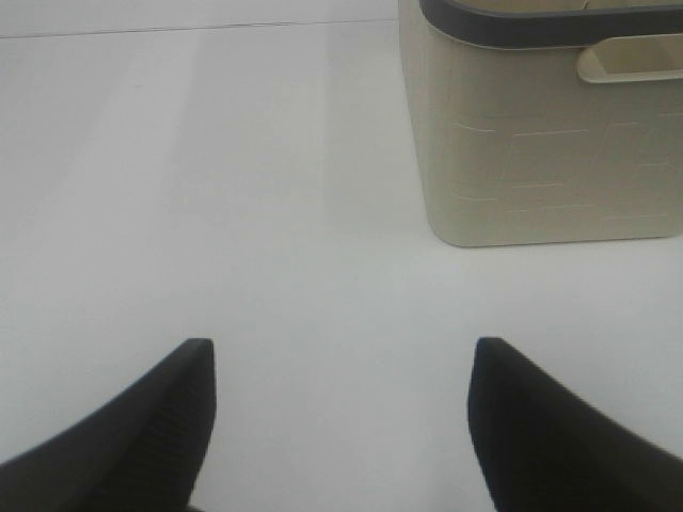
Tell me which of the spot at column 123, row 46 and the beige bin at pixel column 544, row 140 is more distant from the lens.
Answer: spot at column 123, row 46
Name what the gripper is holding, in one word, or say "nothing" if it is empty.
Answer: Nothing
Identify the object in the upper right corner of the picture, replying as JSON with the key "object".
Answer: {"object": "plastic bin"}
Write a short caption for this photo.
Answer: Robot gripper above a mostly bare white surface
